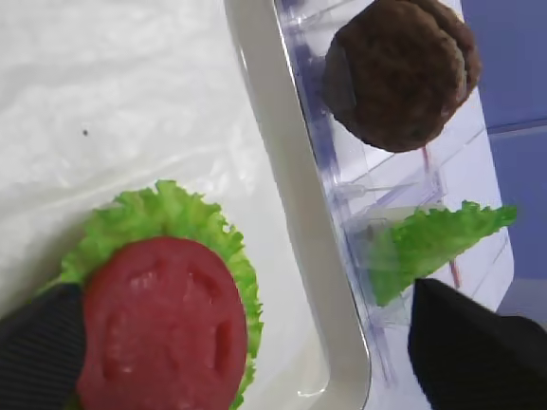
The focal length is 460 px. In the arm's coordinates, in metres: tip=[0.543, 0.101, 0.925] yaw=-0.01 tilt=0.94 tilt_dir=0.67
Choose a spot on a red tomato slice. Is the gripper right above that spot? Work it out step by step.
Red tomato slice: pixel (162, 342)
Spot straight below the gripper: (111, 306)
Offset right in the image ≈ 0.023 m
Offset up in the image ≈ -0.015 m
Image right, in the arm's axes = (cos(yaw), sin(yaw)) = (cos(-0.01), sin(-0.01)) = (1.000, -0.010)
Image up, in the arm's axes = (-sin(yaw), cos(yaw)) = (0.010, 1.000)
Move = offset right × image right + offset up × image up = 0.023 × (1.000, -0.010) + (-0.015) × (0.010, 1.000) = (0.023, -0.015) m
Goal = tip + move = (0.543, 0.101) + (0.023, -0.015) = (0.566, 0.086) m
Distance to move = √(0.023² + (-0.015)²) = 0.027 m
Lined up (within 0.02 m)? 0.027 ≥ 0.02, so no
